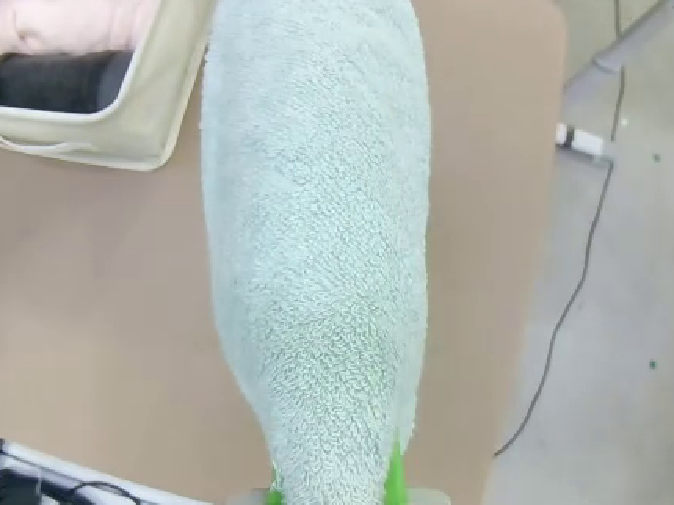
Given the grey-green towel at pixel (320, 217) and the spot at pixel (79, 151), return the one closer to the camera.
The grey-green towel at pixel (320, 217).
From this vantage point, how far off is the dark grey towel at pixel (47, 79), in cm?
Approximately 43.4 cm.
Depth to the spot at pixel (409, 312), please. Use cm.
Approximately 13.1 cm.
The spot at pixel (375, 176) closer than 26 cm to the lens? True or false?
True.
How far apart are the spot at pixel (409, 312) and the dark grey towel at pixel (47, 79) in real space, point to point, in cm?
Approximately 43.6 cm.
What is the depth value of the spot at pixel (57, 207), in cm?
Approximately 51.0 cm.
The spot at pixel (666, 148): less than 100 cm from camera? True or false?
False.
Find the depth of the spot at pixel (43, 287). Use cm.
Approximately 50.0 cm.
